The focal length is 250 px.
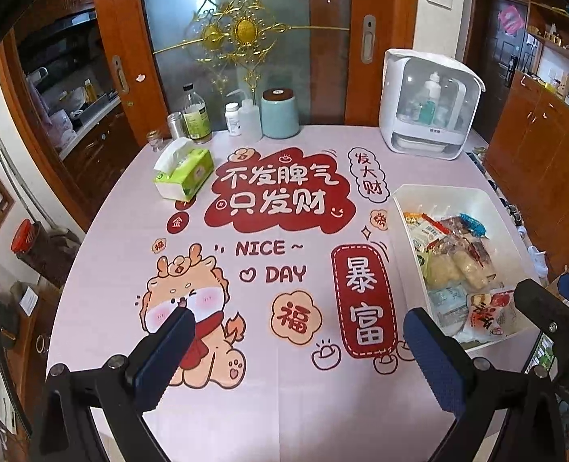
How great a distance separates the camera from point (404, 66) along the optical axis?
442 mm

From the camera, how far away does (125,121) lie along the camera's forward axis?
147.3 cm

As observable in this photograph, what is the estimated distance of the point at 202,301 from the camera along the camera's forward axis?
40.0 cm

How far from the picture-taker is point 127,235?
508 millimetres

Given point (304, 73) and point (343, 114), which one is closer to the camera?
point (304, 73)

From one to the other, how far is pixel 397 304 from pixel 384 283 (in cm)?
4.4

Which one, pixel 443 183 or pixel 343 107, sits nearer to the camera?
pixel 443 183

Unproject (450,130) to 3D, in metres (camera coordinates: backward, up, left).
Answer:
(-0.528, 0.280, -0.450)

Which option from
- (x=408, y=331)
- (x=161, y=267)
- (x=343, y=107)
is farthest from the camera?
(x=343, y=107)

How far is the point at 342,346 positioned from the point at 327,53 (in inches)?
29.77

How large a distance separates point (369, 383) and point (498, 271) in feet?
1.134

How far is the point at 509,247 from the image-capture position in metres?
0.329

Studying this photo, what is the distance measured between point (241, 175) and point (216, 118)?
32.2 centimetres

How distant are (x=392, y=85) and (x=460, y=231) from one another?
38.9 centimetres

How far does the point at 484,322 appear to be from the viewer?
246mm

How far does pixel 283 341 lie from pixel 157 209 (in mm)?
432

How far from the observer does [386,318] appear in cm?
35.8

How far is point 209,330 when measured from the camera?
14.44 inches

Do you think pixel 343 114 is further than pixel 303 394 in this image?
Yes

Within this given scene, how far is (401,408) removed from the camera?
26.3 cm

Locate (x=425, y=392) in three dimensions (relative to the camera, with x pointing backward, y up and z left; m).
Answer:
(-0.271, -0.244, -0.210)

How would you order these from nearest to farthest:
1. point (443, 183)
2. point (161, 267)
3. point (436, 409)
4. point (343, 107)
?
1. point (436, 409)
2. point (161, 267)
3. point (443, 183)
4. point (343, 107)

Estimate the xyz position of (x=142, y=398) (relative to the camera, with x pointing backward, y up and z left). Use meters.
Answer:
(-0.059, -0.055, 0.049)
